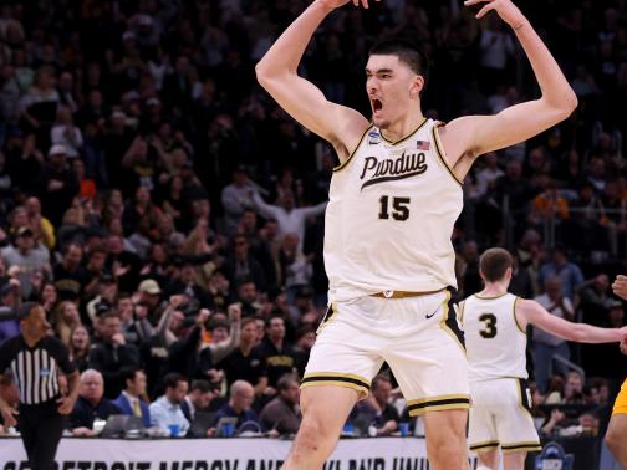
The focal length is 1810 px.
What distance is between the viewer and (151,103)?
24150 mm

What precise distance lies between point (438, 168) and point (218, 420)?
12.1m

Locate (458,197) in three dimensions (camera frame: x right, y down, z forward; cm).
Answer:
(63, -17, 786)

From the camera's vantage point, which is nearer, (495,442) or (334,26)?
(495,442)

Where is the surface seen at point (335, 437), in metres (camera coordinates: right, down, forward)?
(0.09, 0.85, 7.55)

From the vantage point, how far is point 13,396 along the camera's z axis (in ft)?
58.9

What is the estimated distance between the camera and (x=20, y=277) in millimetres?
19693

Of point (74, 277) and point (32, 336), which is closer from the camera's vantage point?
point (32, 336)

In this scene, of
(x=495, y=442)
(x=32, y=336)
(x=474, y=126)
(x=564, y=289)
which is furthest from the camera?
(x=564, y=289)

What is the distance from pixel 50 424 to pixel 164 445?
2313 millimetres

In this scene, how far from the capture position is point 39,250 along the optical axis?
19993 mm

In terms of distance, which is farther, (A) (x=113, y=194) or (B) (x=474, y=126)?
(A) (x=113, y=194)

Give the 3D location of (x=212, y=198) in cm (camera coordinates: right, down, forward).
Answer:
(-137, -50, 2462)

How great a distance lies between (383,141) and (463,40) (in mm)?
20830

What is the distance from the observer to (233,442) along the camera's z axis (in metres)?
19.0

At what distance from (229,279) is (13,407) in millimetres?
4495

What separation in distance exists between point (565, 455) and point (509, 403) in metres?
9.28

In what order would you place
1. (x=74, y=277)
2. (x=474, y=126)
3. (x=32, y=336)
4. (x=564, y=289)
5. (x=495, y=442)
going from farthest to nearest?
(x=564, y=289)
(x=74, y=277)
(x=32, y=336)
(x=495, y=442)
(x=474, y=126)

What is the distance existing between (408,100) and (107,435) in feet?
36.1

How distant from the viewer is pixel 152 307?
809 inches

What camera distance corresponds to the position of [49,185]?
21778 mm

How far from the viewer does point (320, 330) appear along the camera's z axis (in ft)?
25.9

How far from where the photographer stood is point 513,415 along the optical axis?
13.0m
